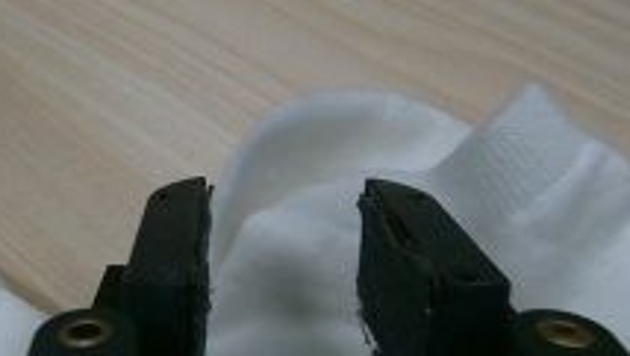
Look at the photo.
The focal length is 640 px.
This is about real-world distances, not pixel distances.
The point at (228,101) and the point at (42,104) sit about 48 millimetres from each other.
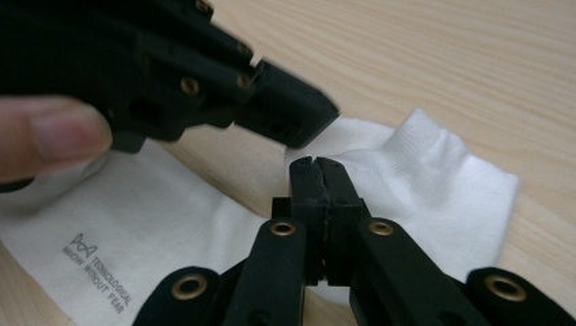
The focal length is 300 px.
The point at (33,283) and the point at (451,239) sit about 186 millimetres from each other.
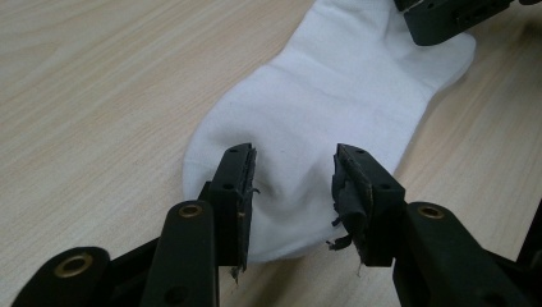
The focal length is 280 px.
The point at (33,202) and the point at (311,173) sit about 113 millimetres from each other.
